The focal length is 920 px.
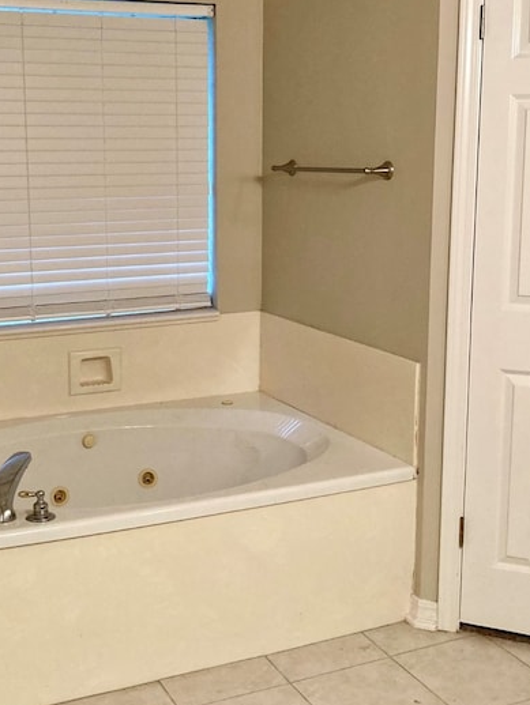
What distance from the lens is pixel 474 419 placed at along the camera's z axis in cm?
276

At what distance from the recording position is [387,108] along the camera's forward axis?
2.80m

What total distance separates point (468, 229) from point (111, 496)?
1.52 m

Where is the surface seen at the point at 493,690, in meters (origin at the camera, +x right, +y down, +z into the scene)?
(0.61, 0.90, 2.60)

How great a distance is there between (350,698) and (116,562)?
0.72m

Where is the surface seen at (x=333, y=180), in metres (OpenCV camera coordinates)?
(0.23, -0.58, 3.09)

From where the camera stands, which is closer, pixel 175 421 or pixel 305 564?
pixel 305 564

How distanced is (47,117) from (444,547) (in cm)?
190

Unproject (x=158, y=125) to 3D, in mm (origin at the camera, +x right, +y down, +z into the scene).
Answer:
(-387, -828, 3309)

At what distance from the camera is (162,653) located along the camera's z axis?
2.59 meters

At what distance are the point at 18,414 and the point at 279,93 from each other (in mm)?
1496

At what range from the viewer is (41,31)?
3.03 m

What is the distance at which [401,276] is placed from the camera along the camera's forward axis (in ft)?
9.25

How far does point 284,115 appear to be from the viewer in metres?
3.34

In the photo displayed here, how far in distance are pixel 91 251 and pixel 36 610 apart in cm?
135

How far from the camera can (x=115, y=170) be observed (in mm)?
3255

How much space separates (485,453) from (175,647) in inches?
41.1

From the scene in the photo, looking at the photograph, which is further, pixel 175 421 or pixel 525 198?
pixel 175 421

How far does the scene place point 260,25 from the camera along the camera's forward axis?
11.2 feet

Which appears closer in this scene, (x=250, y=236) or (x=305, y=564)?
(x=305, y=564)

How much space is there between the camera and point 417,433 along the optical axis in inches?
112
